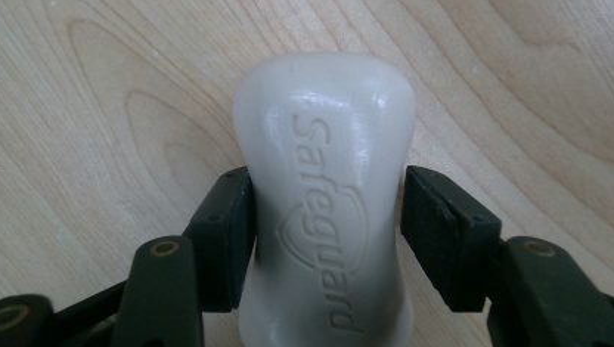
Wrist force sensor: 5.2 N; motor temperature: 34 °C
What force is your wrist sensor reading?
5.2 N

What is the true 3D distance from the spot at pixel column 425, row 70 to the white soap bar at pixel column 326, row 197, in mm? Roughly is fine. Answer in JSON.
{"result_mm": 65}

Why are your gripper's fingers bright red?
They aren't red; they're black.

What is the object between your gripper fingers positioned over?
It is over a light wood-grain surface.

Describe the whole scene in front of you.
A white bar of soap with a narrowed middle and the word Safeguard pressed into it sits between my two black gripper fingers. Beneath it is a pale surface with a wavy wood-grain pattern. Nothing else is in view.

